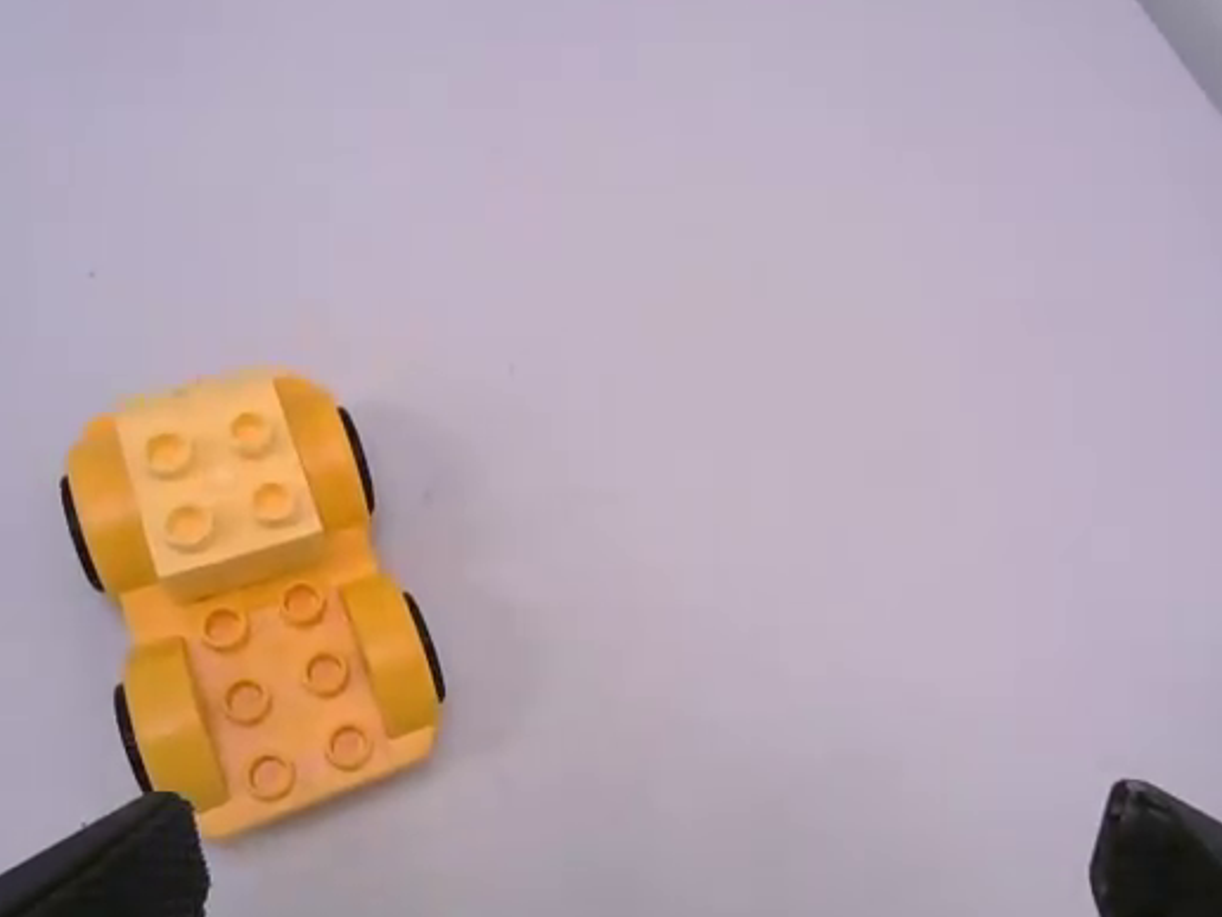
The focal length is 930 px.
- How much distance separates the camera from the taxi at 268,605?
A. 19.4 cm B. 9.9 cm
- A
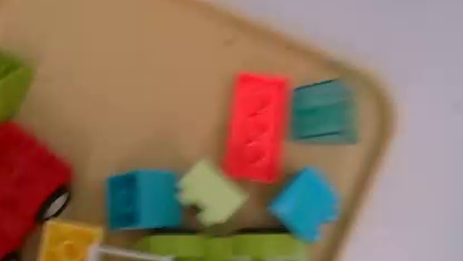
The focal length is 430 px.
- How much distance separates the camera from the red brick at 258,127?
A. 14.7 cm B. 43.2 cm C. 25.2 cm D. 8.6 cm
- C
